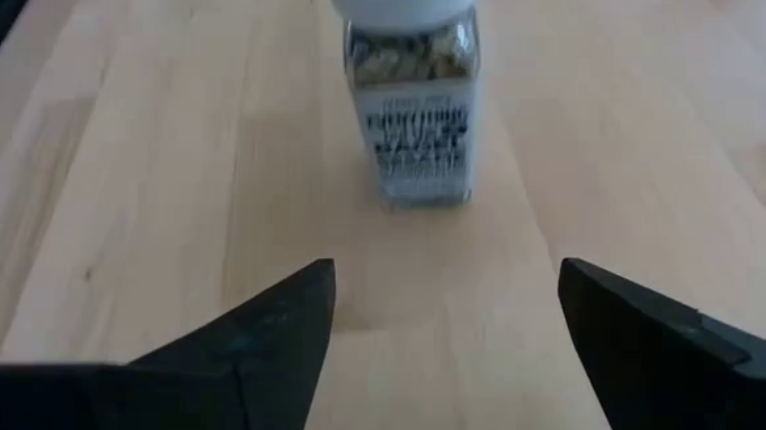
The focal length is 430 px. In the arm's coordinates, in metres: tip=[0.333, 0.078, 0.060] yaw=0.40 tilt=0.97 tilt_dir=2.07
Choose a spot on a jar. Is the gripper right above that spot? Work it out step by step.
Jar: at (409, 104)
Going straight down, the gripper lands at: (464, 354)
Gap right in the picture ≈ -0.010 m
Gap up in the picture ≈ 0.056 m
Picture right, in the arm's axes = (cos(yaw), sin(yaw)) = (cos(0.40), sin(0.40)) = (0.921, 0.389)
Picture up, in the arm's axes = (-sin(yaw), cos(yaw)) = (-0.389, 0.921)
Move = gap right × picture right + gap up × picture up = -0.010 × (0.921, 0.389) + 0.056 × (-0.389, 0.921) = (-0.031, 0.048) m
Target = tip + move = (0.333, 0.078) + (-0.031, 0.048) = (0.302, 0.126) m
Length of the move = √((-0.031)² + 0.048²) = 0.057 m
Lined up (within 0.02 m)? 0.057 ≥ 0.02, so no
